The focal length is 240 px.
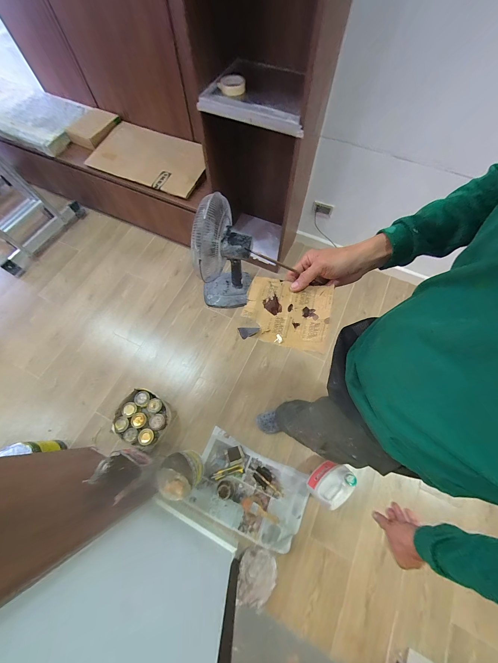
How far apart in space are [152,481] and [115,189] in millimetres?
1559

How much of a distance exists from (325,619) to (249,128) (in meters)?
1.92

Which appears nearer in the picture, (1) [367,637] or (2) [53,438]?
(1) [367,637]

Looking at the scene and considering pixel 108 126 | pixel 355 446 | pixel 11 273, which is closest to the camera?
pixel 355 446

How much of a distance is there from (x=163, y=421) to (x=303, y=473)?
2.395ft

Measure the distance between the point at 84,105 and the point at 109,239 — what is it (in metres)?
0.70

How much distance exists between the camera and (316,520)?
1078 millimetres

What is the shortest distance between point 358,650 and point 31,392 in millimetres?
1928

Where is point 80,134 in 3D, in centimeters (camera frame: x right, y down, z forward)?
(-97.3, -113.4, 136.7)

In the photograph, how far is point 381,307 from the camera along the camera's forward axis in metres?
1.44

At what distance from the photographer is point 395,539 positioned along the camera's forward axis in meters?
0.44

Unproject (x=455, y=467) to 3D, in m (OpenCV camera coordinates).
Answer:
(0.231, 0.151, 0.265)

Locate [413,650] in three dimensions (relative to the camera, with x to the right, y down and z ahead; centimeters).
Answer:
(62.8, 121.6, 90.5)

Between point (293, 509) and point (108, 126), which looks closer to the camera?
point (293, 509)

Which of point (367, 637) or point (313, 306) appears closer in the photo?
point (313, 306)

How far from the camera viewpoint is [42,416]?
1.32m

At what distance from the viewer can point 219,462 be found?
1.16m

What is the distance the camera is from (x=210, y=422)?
123.0 cm

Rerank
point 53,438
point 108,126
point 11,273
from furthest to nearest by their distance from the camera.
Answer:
point 11,273
point 108,126
point 53,438

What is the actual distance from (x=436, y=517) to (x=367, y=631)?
52.0cm

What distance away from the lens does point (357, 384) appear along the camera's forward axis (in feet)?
1.36

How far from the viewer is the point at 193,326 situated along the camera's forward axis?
56.51 inches

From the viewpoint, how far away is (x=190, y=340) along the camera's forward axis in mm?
1409
